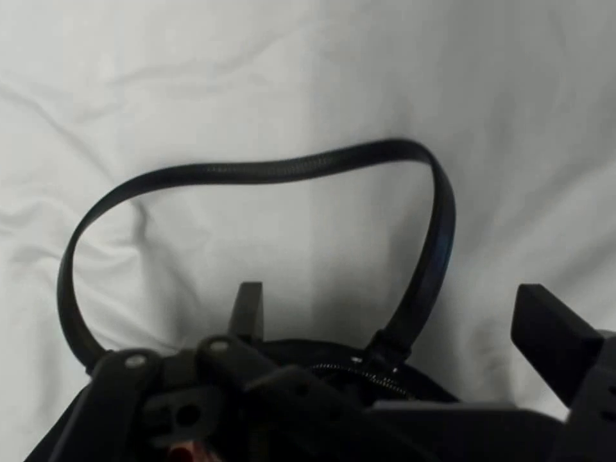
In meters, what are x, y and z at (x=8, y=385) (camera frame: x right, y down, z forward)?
(-0.243, 0.125, 0.379)

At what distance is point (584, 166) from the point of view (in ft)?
0.91

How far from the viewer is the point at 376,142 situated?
29.4 centimetres

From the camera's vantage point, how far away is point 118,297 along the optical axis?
346 mm

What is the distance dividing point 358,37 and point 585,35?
0.13 metres

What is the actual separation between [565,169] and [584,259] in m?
0.06

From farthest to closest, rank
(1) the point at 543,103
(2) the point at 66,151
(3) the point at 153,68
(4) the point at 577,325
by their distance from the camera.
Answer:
1. (2) the point at 66,151
2. (3) the point at 153,68
3. (1) the point at 543,103
4. (4) the point at 577,325

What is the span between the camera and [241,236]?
0.33 meters

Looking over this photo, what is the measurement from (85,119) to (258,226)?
5.64 inches

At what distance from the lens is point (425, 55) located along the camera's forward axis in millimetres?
281

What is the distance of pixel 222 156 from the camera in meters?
0.32

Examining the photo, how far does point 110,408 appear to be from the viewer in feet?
0.30

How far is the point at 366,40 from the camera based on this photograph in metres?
0.29

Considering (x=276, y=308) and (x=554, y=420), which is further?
(x=276, y=308)

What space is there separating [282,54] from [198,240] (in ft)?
0.45

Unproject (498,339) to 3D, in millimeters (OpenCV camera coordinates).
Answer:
(123, 70, 307)

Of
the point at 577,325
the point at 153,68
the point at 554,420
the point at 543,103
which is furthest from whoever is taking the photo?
the point at 153,68

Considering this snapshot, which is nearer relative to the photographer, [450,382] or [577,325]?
[577,325]

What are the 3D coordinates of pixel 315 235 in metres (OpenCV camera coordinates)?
(0.005, 0.003, 0.316)

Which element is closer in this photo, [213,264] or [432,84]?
[432,84]

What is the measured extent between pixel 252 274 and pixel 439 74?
0.582ft

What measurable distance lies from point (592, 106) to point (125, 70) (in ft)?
0.95

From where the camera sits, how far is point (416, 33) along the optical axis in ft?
0.92
